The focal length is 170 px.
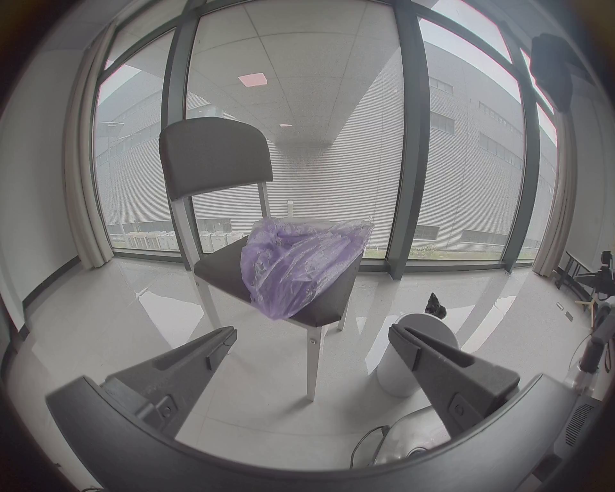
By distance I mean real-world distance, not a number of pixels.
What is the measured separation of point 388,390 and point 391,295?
514 mm

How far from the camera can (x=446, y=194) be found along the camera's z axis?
2.859ft

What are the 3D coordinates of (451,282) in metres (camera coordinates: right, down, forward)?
(0.990, 0.249, 0.917)

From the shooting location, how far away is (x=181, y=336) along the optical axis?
0.578 m

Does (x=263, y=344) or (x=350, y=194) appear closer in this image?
(x=263, y=344)

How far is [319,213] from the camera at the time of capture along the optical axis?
0.988 m

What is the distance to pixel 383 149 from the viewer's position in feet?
2.653

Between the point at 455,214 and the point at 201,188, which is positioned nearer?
the point at 201,188

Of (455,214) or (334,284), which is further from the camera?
(455,214)

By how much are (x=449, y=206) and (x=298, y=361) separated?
127.2 centimetres

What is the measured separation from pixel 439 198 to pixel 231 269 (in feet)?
4.003

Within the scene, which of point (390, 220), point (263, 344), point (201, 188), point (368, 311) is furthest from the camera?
point (390, 220)

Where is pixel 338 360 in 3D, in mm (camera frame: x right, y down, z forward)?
(112, 428, 541)

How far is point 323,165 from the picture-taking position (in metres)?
0.871

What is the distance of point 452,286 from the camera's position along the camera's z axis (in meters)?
0.874

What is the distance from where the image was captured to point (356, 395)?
0.422 metres

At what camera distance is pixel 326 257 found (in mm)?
316

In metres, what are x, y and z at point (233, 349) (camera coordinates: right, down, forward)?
(-0.294, 0.408, 0.557)

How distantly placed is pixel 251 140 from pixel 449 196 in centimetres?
119.9

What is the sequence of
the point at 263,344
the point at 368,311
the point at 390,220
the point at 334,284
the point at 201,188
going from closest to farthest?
the point at 334,284, the point at 201,188, the point at 263,344, the point at 368,311, the point at 390,220

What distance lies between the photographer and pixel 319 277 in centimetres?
25.6

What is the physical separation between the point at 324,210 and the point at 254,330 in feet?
2.432

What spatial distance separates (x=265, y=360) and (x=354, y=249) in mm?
517
